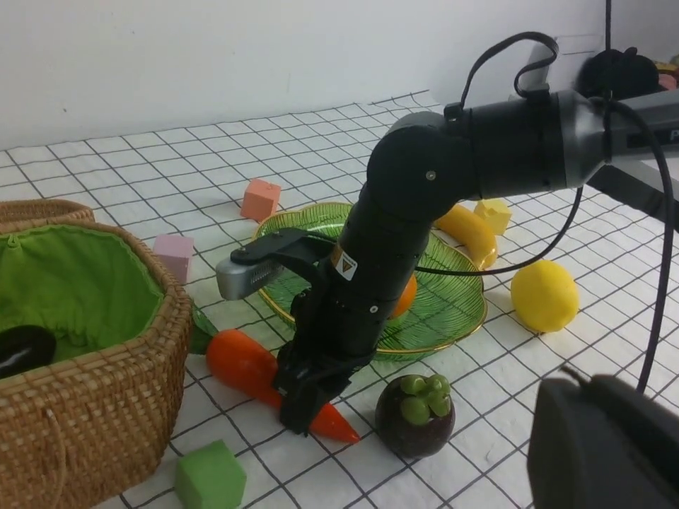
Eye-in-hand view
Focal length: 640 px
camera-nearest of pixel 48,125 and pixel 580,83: pixel 48,125
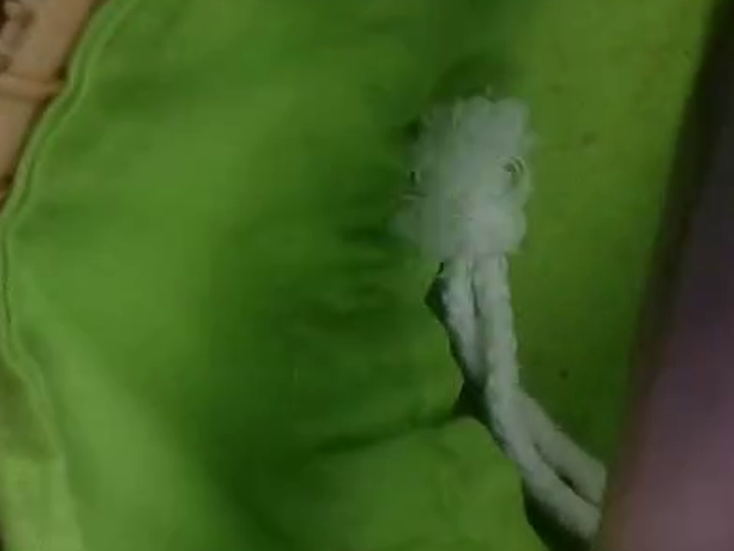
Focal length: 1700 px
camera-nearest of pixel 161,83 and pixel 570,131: pixel 161,83
